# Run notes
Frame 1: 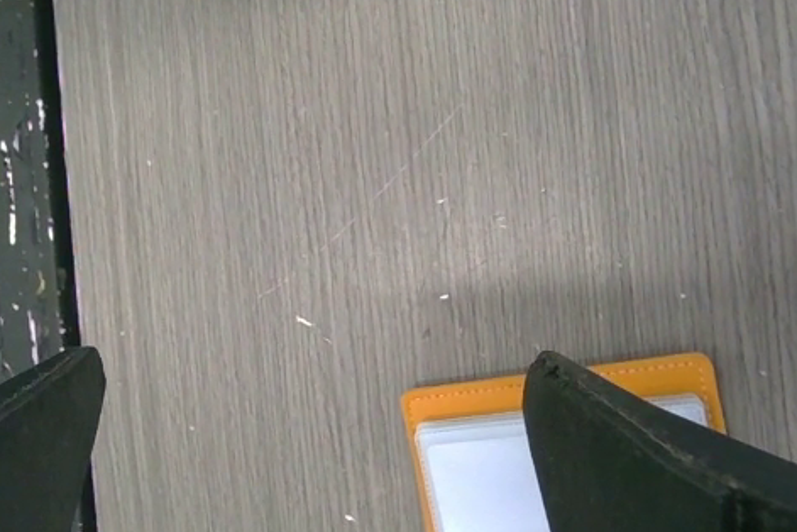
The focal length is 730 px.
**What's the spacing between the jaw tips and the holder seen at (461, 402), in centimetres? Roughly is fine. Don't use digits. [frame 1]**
twelve centimetres

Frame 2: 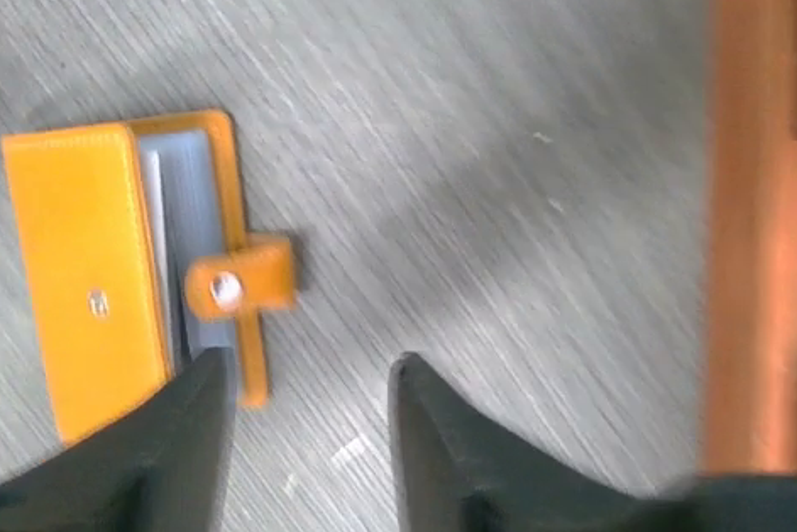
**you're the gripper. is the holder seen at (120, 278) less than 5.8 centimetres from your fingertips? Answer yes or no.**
no

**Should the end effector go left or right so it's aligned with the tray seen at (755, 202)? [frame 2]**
right

